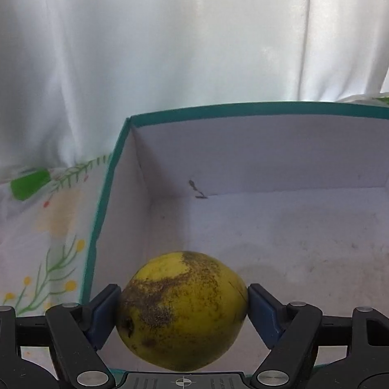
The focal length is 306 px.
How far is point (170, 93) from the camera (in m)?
0.36
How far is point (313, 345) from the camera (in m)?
0.07
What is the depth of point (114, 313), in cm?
12.3
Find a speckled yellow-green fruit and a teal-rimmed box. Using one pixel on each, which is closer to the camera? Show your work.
Speckled yellow-green fruit: at (181, 312), depth ≈ 11.2 cm
Teal-rimmed box: at (263, 112), depth ≈ 24.8 cm
Depths: 11.2 < 24.8
Closer to the camera: speckled yellow-green fruit
